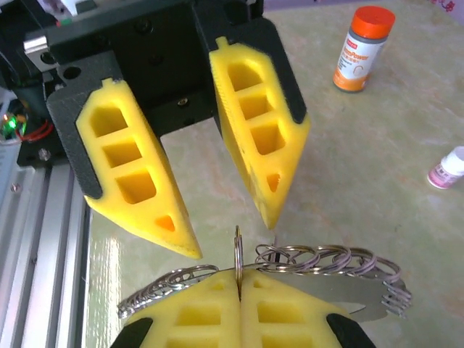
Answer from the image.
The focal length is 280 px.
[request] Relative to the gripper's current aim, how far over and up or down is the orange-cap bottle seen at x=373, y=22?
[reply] right: 0.176 meters and up: 0.099 meters
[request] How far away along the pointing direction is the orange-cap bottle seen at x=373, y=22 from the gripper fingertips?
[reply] 0.337 meters
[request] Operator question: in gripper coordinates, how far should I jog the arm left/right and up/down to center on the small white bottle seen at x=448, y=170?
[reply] right: 0.245 meters and down: 0.058 meters
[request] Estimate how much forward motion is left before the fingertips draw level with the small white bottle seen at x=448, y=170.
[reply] 0.224 meters
